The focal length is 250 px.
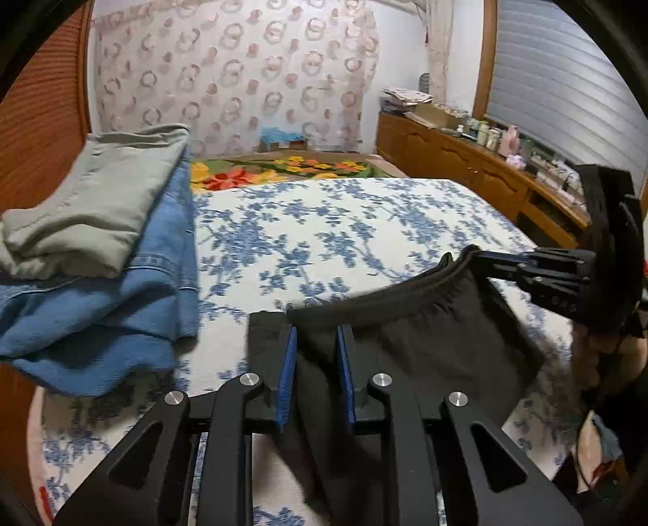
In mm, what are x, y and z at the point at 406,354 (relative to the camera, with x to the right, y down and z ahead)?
(58, 54, 152)

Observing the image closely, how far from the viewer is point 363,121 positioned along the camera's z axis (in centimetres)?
190.0

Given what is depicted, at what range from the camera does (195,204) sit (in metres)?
0.302

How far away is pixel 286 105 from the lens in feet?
5.368

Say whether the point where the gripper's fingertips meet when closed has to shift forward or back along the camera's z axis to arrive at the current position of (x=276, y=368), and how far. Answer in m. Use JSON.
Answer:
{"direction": "back", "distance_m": 0.049}

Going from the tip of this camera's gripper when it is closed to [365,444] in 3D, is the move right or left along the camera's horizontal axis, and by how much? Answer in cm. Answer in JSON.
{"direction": "right", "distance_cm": 2.5}

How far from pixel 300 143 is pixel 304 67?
0.662m

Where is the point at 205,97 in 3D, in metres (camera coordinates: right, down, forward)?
(-0.829, -1.291, 1.376)

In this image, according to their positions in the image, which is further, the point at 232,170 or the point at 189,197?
the point at 232,170

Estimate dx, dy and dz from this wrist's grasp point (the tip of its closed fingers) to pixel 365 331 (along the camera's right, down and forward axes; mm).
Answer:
(30, 3, 26)

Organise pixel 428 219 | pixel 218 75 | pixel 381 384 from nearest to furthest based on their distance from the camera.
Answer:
pixel 381 384, pixel 428 219, pixel 218 75

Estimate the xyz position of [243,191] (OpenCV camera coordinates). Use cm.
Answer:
(-10.6, -11.5, 33.2)

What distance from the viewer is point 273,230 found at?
0.876 ft

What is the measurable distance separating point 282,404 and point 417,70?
263.9 cm

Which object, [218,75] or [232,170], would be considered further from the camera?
[218,75]

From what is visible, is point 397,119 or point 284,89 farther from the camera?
point 397,119

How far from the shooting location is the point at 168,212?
16.3 cm

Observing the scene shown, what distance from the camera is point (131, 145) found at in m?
0.188

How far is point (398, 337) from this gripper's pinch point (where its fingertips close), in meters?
0.066

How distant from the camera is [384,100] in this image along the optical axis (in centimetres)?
179.3

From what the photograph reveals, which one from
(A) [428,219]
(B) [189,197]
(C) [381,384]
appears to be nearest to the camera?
(C) [381,384]

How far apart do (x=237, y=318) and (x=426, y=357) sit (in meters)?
0.139

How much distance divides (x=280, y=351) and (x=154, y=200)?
0.466ft

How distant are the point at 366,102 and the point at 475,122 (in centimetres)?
94.6

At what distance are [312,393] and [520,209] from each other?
4.677ft

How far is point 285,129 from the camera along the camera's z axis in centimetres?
176.8

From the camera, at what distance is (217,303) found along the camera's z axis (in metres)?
0.190
